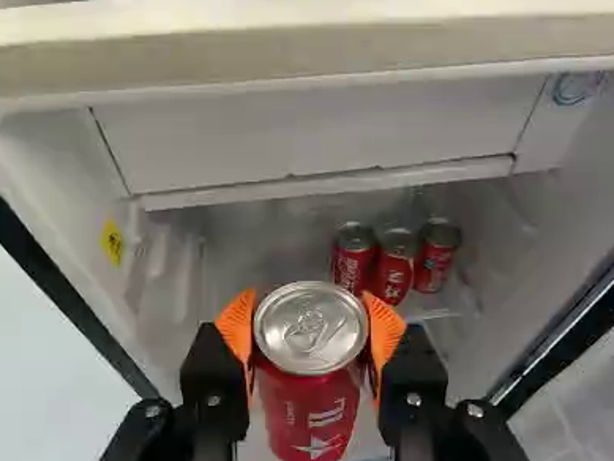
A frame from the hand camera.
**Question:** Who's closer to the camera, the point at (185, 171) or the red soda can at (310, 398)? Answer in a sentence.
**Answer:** Between the point at (185, 171) and the red soda can at (310, 398), the lens is nearest to the red soda can at (310, 398).

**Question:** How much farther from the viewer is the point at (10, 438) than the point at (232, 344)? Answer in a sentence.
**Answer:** The camera's distance to the point at (10, 438) is greater than its distance to the point at (232, 344) by 61.9 centimetres.

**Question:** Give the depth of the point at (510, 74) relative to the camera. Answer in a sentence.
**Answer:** From the look of it, the point at (510, 74) is 18.8 centimetres from the camera.

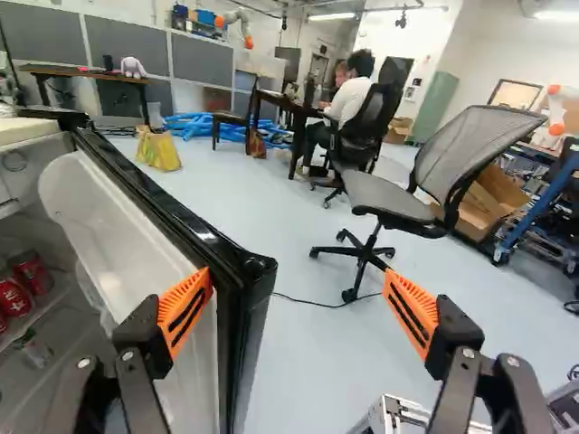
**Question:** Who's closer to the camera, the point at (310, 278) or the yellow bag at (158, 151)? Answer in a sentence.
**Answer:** Between the point at (310, 278) and the yellow bag at (158, 151), the lens is nearest to the point at (310, 278).

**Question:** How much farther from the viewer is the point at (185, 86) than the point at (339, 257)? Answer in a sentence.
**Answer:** The camera's distance to the point at (185, 86) is greater than its distance to the point at (339, 257) by 148.8 centimetres.

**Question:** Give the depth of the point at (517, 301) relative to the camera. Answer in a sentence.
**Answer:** From the look of it, the point at (517, 301) is 146.4 centimetres from the camera.

